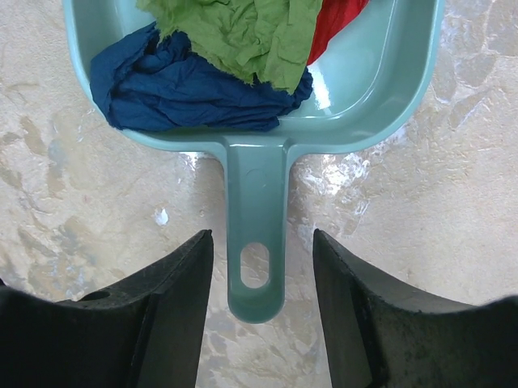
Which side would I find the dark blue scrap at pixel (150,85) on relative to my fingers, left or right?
left

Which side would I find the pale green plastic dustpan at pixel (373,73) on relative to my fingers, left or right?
right

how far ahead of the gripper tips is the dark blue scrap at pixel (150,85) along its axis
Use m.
0.026

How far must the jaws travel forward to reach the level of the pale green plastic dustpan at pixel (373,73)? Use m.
0.060

